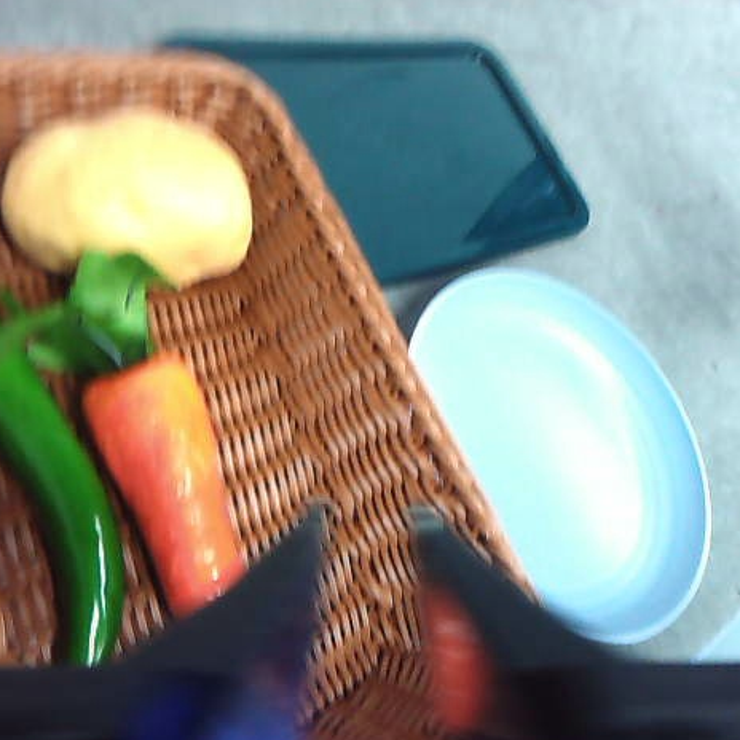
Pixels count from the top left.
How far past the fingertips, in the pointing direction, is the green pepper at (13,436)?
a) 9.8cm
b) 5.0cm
a)
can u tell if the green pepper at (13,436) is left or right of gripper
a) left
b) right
a)
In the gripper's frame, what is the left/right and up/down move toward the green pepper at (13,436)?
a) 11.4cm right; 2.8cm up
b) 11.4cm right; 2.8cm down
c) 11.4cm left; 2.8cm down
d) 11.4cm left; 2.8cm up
c)
